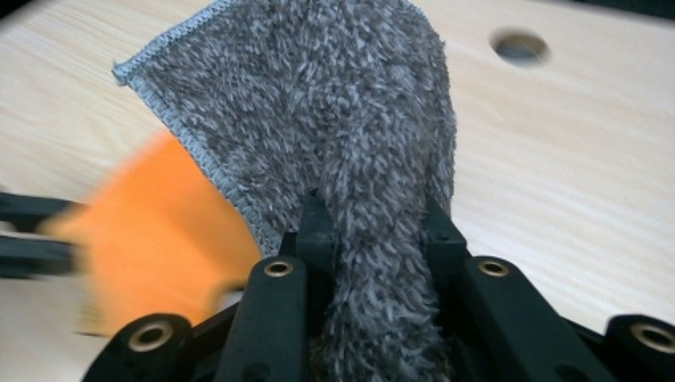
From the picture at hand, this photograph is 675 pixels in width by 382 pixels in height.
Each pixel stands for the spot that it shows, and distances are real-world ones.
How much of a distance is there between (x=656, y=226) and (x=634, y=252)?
2.7cm

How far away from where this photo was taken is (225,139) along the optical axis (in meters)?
0.110

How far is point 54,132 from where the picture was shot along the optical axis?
0.314m

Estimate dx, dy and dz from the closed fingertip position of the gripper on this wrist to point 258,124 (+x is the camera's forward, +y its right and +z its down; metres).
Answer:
(0.000, -0.034, -0.030)

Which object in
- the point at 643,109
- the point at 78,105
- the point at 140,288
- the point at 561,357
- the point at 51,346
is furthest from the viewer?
the point at 78,105

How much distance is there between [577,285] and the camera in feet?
0.689

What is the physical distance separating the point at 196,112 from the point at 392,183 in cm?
7.2

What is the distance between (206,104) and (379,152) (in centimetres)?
6.6

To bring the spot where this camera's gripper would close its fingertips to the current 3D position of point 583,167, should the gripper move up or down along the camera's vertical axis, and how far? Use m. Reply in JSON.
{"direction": "up", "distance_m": 0.026}

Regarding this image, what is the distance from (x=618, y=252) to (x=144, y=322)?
0.266m

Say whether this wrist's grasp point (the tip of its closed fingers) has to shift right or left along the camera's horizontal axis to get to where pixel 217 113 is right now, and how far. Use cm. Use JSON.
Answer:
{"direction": "left", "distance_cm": 4.8}

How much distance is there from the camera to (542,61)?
0.309 meters

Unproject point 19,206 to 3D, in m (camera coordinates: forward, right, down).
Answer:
(0.166, -0.153, 0.007)

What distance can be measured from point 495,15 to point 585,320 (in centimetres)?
29.6

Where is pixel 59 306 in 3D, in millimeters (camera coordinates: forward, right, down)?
(227, -183, 76)

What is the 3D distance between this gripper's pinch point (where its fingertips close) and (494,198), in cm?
16.7

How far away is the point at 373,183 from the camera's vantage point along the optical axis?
0.082m

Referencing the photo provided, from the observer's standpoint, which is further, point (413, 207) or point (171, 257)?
point (171, 257)

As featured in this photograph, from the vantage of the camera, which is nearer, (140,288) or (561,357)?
(561,357)

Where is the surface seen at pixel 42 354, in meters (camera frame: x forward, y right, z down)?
(0.212, -0.181, 0.100)

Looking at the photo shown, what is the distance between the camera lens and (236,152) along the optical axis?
0.356ft

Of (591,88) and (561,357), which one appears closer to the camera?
(561,357)

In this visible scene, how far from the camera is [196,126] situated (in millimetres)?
111

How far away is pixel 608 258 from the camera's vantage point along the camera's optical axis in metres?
0.217

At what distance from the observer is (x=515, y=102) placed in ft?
0.940

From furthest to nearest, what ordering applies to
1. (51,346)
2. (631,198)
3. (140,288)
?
1. (631,198)
2. (51,346)
3. (140,288)

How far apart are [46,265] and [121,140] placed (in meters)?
0.178
